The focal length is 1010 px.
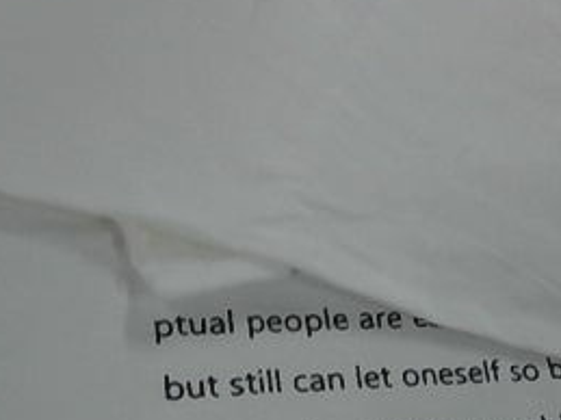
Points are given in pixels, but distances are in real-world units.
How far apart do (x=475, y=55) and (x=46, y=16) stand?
177 mm

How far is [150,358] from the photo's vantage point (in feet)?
1.090

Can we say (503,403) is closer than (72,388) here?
No

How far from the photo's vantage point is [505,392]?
0.372 m

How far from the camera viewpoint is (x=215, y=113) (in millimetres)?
379

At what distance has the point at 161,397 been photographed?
32.8 centimetres

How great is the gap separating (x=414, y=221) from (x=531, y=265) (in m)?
0.051

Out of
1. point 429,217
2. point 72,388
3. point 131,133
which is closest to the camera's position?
point 72,388

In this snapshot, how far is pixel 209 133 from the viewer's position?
0.374m

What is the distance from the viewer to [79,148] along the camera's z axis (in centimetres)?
35.5

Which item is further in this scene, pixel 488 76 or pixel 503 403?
pixel 488 76

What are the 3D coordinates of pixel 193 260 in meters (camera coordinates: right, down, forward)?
(-0.030, 0.018, 0.350)

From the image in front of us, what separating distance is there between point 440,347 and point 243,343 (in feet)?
0.251

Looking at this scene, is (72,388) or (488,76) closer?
(72,388)

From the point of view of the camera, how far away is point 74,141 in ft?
1.166

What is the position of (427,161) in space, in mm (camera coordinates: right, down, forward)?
(58, -19, 400)

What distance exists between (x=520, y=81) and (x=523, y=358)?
0.122 meters

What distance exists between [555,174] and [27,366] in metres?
0.227

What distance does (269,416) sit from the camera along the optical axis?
337 mm

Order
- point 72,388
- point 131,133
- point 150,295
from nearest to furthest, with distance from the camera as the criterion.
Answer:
1. point 72,388
2. point 150,295
3. point 131,133

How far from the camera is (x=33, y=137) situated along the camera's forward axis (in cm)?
35.1

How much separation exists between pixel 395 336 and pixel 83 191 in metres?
0.124

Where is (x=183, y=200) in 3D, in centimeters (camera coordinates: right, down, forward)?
(-3.5, -0.3, 35.8)
